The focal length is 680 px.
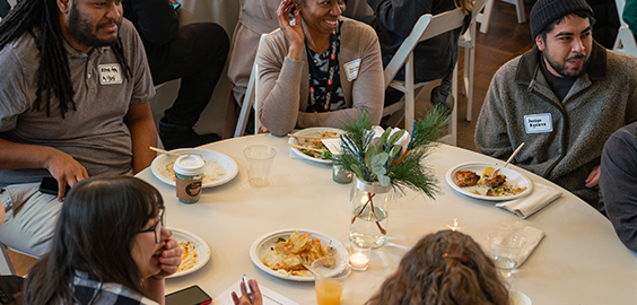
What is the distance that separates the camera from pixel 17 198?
7.90 ft

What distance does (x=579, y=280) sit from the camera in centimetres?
189

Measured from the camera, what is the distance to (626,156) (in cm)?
232

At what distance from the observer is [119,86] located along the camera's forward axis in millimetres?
2628

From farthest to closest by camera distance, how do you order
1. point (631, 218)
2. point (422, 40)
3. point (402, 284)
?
point (422, 40) > point (631, 218) > point (402, 284)

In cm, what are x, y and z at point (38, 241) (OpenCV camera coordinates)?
(-98, 31, 234)

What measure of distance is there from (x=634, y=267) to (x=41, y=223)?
6.33ft

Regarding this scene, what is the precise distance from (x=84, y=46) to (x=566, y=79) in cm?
190

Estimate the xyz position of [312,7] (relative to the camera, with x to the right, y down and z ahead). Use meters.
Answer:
(-0.03, -0.61, 2.86)

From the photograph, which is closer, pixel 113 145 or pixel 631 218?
pixel 631 218

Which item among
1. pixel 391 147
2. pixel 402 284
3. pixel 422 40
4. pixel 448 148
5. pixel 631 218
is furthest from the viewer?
pixel 422 40

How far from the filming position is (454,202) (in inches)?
89.3

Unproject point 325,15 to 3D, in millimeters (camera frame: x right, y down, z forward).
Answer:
(30, -577, 2873)

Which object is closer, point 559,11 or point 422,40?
point 559,11

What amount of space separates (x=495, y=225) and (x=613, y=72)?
1.05 meters

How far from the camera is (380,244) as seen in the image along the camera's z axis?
6.55 ft

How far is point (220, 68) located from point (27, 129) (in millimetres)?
1757

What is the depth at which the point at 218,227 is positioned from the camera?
2.03m

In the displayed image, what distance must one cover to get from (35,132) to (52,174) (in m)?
0.24

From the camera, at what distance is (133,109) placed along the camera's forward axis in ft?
9.19

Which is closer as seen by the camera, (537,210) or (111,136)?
(537,210)

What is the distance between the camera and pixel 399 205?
224 cm

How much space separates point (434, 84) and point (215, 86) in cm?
134
